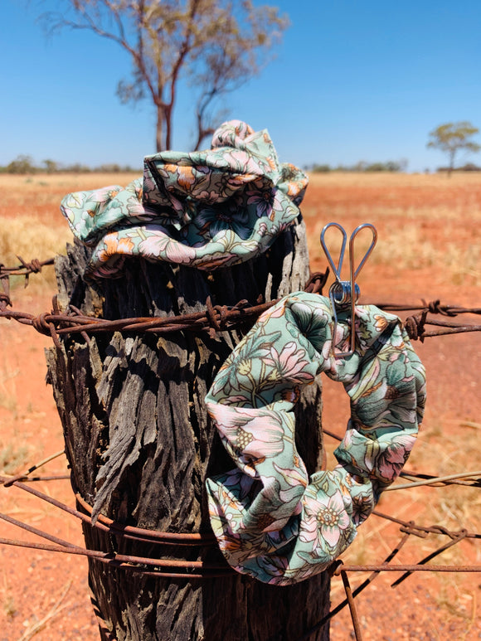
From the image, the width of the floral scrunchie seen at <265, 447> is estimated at 9.4 centimetres.
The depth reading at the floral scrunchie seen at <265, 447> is 27.1 centimetres.
